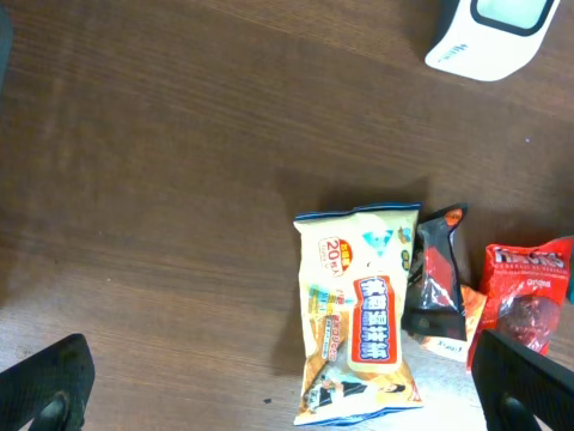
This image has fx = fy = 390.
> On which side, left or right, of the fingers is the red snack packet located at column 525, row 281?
right
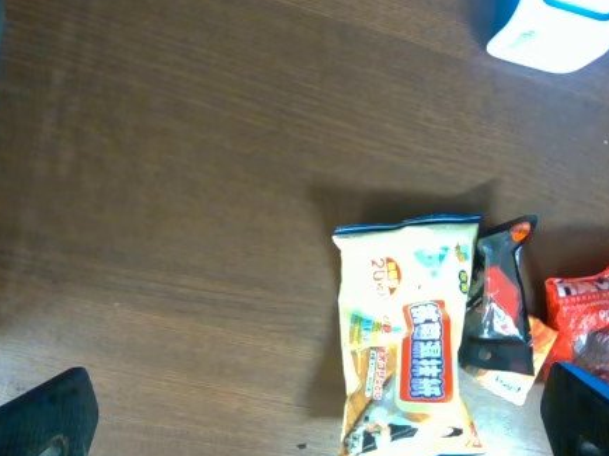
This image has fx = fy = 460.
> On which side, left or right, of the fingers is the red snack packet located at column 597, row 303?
right
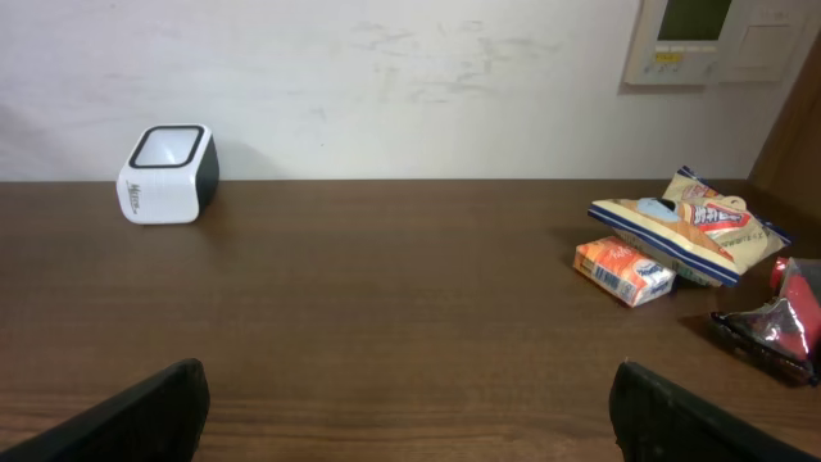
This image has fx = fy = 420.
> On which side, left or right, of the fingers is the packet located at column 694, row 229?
right
